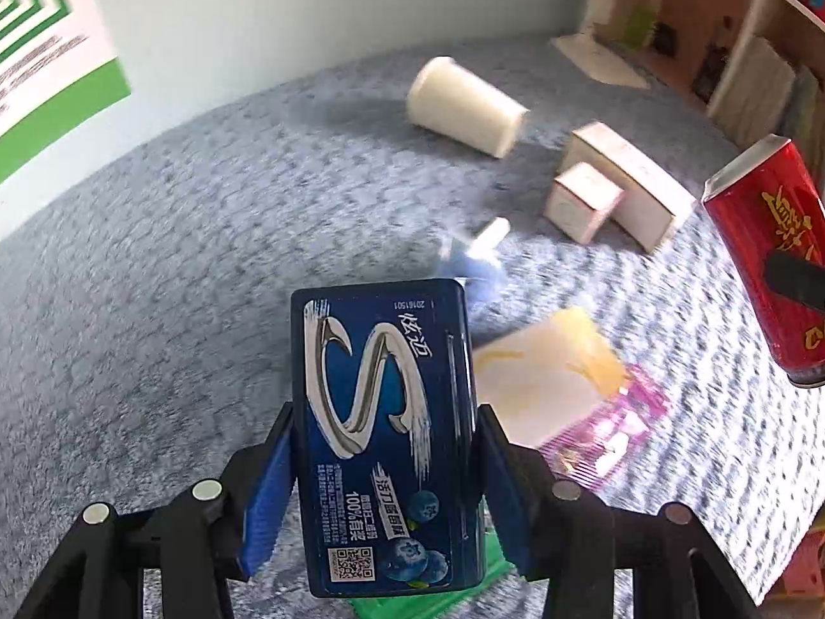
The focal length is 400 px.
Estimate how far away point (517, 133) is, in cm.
33.3
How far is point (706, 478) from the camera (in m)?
0.19
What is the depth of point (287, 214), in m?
0.29
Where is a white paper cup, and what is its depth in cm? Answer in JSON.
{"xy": [455, 104], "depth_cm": 28.4}
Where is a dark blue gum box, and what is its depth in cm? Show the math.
Position in the image: (384, 386)
Edges: (291, 446), (472, 433)
Size in the image = √((472 − 291)² + (446 − 433)²) = 181 px
Actual size ≈ 4.8 cm
Distance from the camera = focal length × actual size ÷ size in the image = 400 × 4.8 ÷ 181 = 10.6 cm
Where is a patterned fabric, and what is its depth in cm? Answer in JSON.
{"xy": [111, 352], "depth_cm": 24.4}
